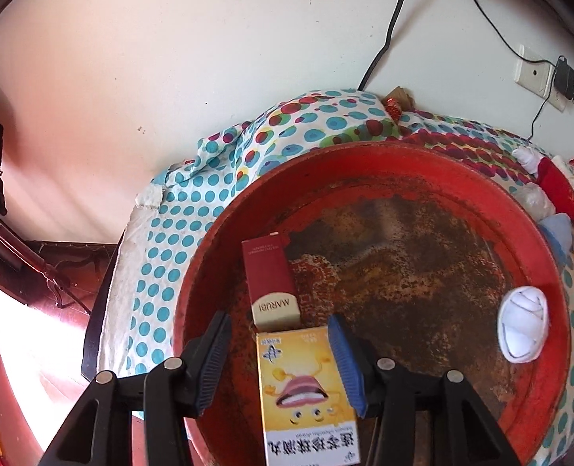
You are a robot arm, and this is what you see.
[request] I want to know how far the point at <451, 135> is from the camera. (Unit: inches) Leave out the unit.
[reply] 11.2
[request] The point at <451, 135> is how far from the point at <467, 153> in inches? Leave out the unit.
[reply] 1.7
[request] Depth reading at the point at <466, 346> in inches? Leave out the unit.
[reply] 5.2
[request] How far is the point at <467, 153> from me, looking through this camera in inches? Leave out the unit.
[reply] 10.2
